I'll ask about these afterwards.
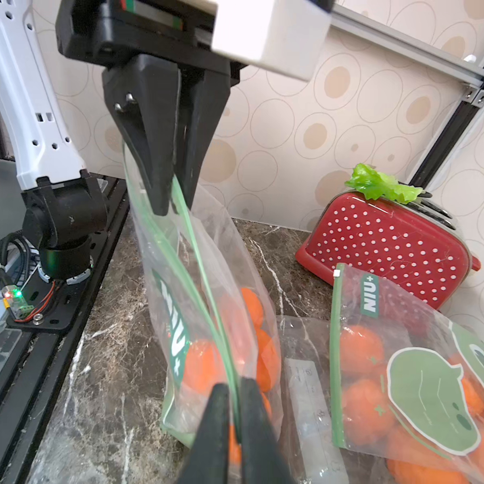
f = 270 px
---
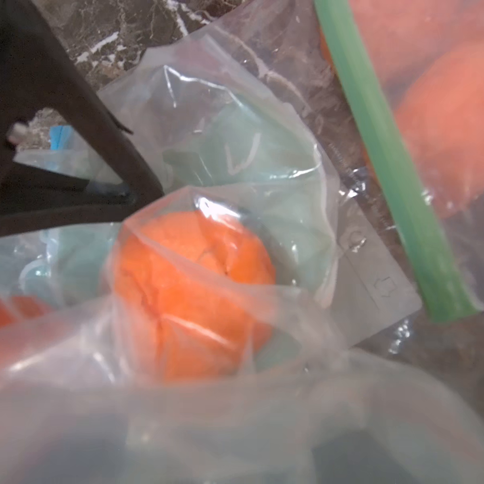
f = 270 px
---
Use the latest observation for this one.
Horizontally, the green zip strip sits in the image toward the right.
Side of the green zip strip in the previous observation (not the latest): right.
